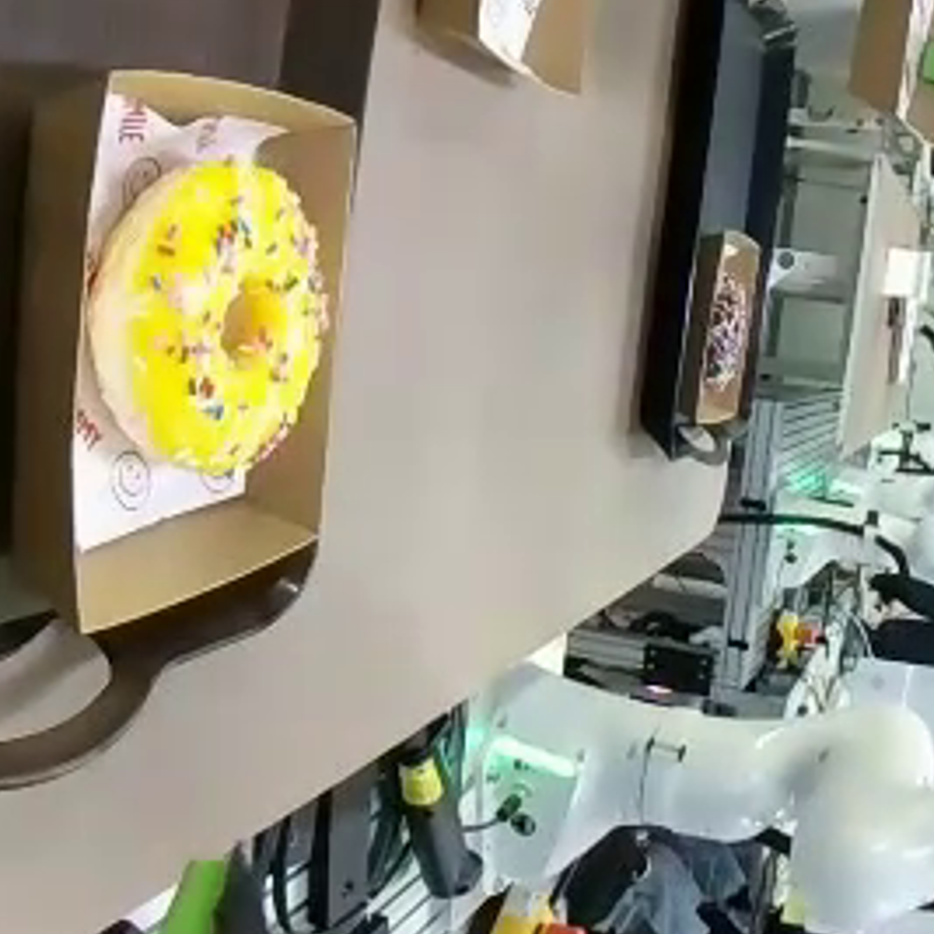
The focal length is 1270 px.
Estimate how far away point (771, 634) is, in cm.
272.7
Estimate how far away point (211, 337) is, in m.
0.34
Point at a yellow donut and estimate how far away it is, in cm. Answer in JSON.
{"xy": [204, 320], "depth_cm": 33.2}
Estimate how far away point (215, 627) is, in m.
0.39
